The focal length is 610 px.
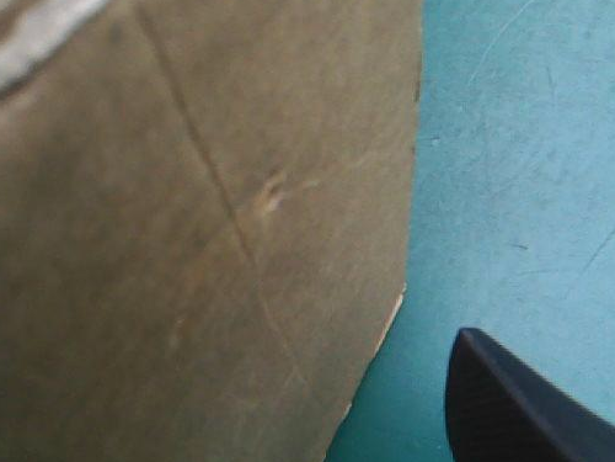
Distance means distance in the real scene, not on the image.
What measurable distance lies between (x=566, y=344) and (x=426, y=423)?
0.052 metres

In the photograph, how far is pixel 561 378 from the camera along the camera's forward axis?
0.653 feet

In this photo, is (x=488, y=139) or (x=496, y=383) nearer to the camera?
(x=496, y=383)

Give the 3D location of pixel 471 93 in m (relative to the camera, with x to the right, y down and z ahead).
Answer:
(0.062, -0.053, 0.234)

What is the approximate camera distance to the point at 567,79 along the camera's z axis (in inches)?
8.96

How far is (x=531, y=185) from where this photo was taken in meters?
0.219

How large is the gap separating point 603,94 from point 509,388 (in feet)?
0.542

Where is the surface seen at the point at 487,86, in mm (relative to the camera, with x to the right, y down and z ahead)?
(68, -55, 233)

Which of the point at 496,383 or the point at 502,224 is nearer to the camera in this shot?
the point at 496,383

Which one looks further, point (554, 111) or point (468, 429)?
point (554, 111)

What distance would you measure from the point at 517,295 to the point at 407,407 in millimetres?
52

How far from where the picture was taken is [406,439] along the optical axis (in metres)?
0.203

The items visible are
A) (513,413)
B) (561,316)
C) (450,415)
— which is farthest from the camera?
(561,316)

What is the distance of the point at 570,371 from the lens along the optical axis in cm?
19.9

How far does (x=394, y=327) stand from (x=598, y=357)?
0.209ft

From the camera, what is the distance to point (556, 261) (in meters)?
0.210

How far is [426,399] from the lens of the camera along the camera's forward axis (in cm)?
20.5

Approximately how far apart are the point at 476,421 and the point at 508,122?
147 mm

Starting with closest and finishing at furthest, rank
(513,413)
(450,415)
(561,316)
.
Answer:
(513,413) < (450,415) < (561,316)

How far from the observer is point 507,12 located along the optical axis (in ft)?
0.789

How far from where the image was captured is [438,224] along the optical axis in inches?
8.70

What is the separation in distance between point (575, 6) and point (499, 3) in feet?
0.089

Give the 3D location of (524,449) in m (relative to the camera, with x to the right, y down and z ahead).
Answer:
(0.031, 0.031, 0.090)
